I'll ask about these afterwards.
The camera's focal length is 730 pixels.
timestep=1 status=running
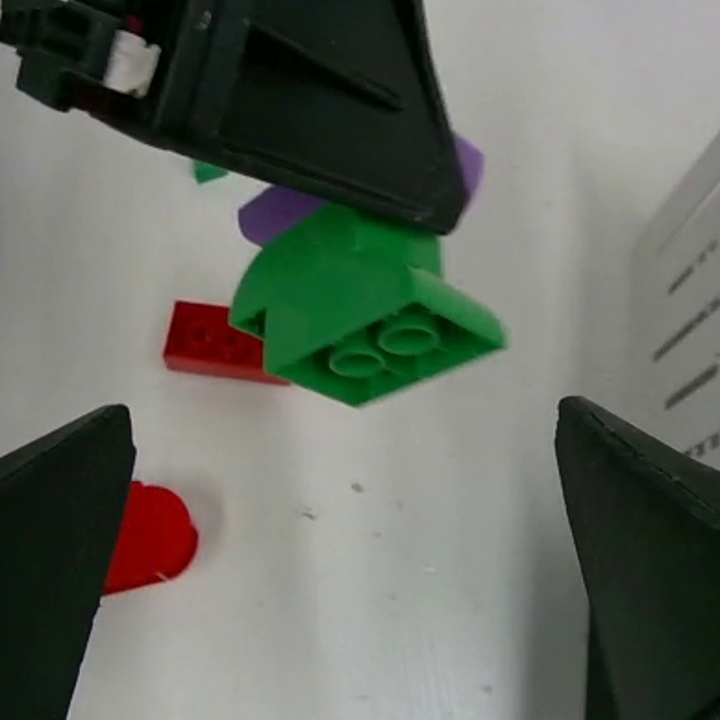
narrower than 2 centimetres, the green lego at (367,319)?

no

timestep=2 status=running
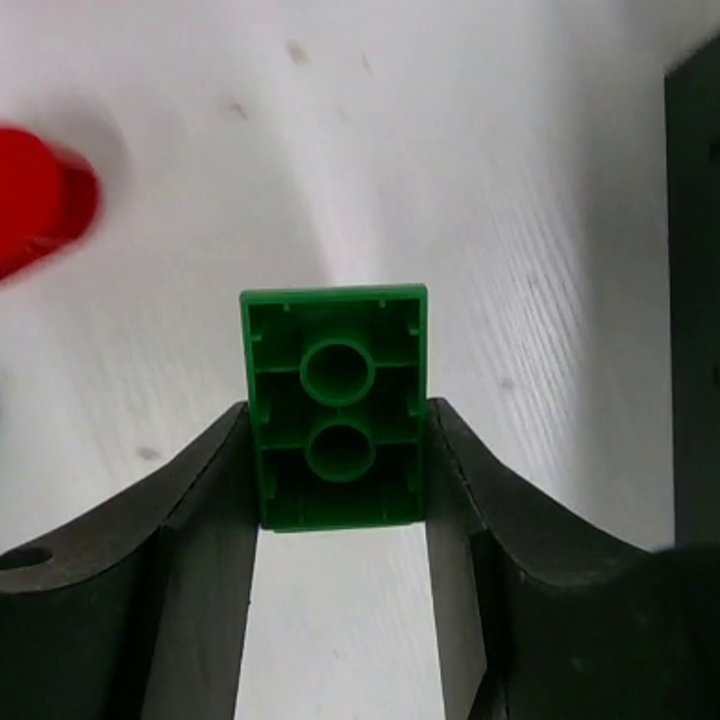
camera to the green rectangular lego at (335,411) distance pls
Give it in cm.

13.9 centimetres

